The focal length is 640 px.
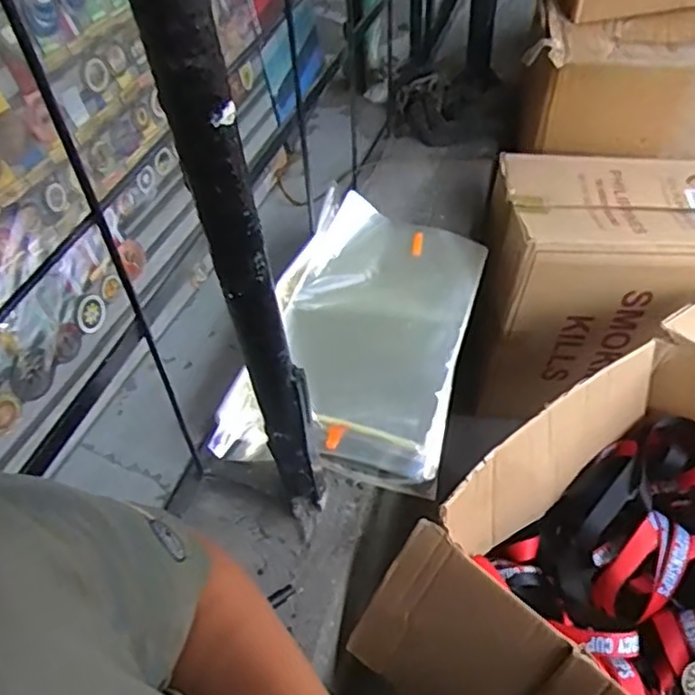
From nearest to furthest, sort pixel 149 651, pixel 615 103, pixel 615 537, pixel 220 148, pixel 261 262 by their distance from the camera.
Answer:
1. pixel 149 651
2. pixel 220 148
3. pixel 261 262
4. pixel 615 537
5. pixel 615 103

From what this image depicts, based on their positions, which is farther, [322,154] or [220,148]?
[322,154]

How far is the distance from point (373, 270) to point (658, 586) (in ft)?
1.939

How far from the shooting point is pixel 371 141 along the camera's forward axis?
1350 millimetres

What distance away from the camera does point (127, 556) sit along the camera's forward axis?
0.283 meters

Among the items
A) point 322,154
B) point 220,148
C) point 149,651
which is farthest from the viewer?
point 322,154

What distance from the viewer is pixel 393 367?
0.898 metres

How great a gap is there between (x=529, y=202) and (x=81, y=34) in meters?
0.686

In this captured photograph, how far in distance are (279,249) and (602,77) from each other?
60.3cm

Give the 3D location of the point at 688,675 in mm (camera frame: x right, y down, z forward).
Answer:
(399, 385, 749)

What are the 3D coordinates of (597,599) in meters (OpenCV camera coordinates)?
(0.308, 0.310, 0.786)

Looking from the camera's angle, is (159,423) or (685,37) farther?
(685,37)

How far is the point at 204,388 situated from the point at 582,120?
2.543ft

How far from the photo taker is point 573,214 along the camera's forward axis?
3.378ft

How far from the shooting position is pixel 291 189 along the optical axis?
1.262m

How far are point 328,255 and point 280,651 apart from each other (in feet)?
2.340

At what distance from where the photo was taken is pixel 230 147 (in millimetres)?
406

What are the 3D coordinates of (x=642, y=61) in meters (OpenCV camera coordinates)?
(0.470, -0.455, 1.038)

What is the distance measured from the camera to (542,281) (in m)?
1.008

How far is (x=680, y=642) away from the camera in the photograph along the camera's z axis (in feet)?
2.537

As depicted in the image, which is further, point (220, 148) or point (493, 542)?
point (493, 542)

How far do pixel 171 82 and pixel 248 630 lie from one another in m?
0.317

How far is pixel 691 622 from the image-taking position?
78.0 centimetres
